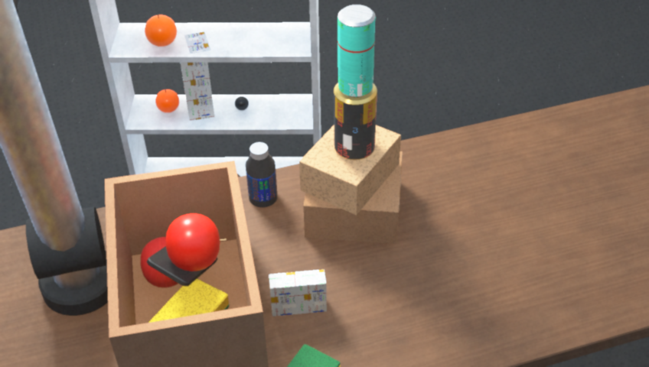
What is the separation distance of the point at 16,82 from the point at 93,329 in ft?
1.530

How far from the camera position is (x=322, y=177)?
138.4cm

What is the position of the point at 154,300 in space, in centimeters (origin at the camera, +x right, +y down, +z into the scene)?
(-26.8, 18.4, 137.4)

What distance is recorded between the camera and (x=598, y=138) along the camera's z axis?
5.373 ft

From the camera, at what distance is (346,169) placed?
1.377 metres

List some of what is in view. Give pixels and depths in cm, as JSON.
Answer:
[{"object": "bottle", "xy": [261, 177], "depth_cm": 146.9}, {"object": "can", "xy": [354, 124], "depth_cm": 133.4}]

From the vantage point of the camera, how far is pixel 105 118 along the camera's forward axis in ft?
9.267

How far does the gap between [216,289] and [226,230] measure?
0.129 m

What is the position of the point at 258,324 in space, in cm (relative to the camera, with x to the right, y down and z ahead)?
(-8.9, 18.9, 116.4)

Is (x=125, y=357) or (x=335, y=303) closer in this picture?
(x=125, y=357)

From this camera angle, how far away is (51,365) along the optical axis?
50.92 inches

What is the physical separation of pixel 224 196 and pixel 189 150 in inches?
53.14

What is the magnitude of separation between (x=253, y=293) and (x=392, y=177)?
1.288 feet

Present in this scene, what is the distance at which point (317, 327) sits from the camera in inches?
52.59

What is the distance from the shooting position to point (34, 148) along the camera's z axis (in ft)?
3.638

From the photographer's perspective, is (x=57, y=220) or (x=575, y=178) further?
(x=575, y=178)

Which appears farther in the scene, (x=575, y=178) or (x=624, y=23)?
(x=624, y=23)

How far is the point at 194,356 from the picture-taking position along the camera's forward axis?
3.891ft
